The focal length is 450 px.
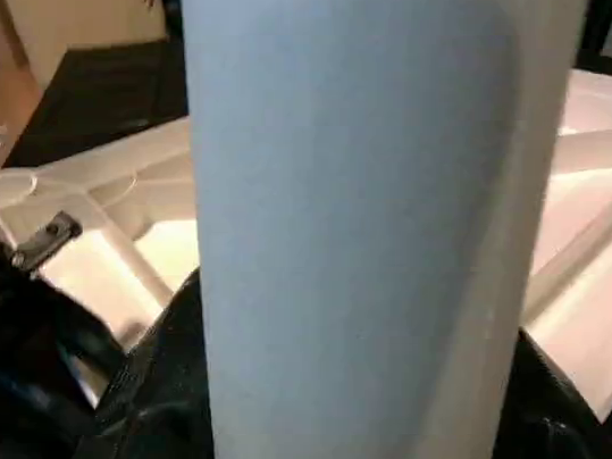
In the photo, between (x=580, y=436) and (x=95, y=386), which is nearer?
(x=580, y=436)

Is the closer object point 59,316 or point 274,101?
point 274,101

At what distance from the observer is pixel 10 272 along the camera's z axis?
0.726ft

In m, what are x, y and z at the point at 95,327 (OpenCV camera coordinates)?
(-0.104, 0.049, 0.216)

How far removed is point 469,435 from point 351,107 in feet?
0.17

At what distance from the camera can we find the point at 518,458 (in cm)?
6.8

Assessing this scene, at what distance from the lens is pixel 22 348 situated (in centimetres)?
22.3

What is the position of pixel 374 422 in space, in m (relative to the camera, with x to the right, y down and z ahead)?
(0.009, 0.026, 0.059)

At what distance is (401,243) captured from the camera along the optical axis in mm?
50

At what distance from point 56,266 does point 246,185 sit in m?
0.29

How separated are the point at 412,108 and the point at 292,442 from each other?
4.6cm

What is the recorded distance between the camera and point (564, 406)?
0.222ft

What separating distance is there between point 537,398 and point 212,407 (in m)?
0.05

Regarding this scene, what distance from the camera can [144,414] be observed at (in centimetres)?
6.2

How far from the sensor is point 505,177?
5.0cm

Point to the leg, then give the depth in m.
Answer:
[350, 235], 0.050 m

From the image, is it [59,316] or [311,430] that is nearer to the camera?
[311,430]

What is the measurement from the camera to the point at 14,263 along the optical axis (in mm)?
226
